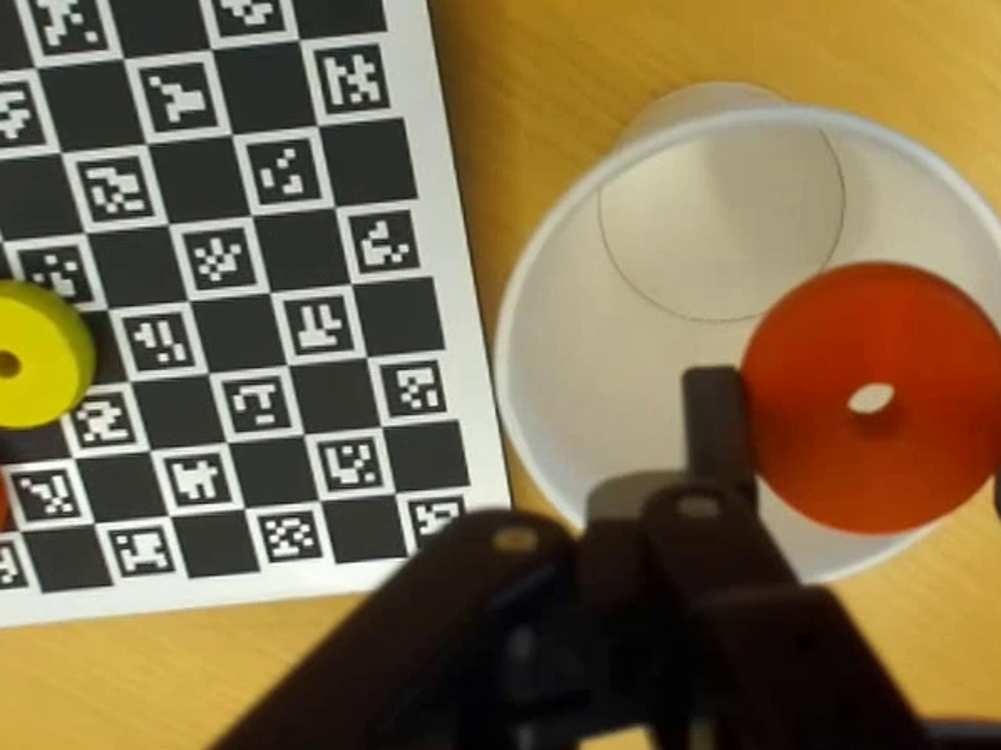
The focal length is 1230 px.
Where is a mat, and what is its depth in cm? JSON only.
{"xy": [282, 176], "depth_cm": 28.8}
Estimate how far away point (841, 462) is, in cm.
15.7
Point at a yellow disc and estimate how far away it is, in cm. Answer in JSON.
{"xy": [51, 350], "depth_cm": 29.2}
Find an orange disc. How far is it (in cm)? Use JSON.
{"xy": [939, 394], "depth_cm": 15.6}
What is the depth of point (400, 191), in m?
0.290
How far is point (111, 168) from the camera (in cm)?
28.6
